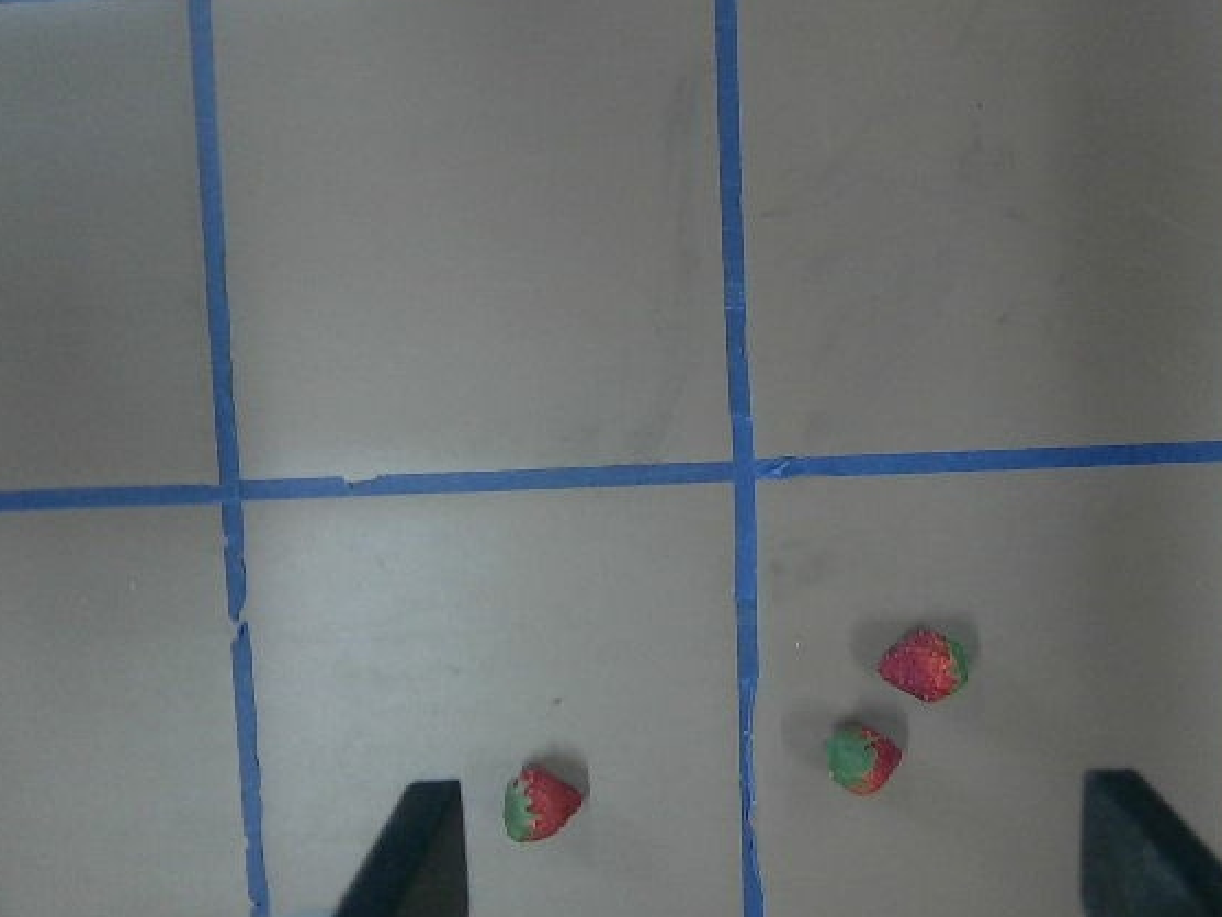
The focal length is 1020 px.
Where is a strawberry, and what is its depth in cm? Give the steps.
Position in the image: (538, 806)
Opposite edges: (510, 781), (558, 829)
Apparent size = sqrt((558 - 510)^2 + (829 - 781)^2) = 68 px
Physical size: about 3.1 cm
Depth = focal length * physical size / apparent size = 1020 * 3.1 / 68 = 46.5 cm
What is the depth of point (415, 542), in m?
0.48
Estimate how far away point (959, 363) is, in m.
0.47
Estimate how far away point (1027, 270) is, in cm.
46.9
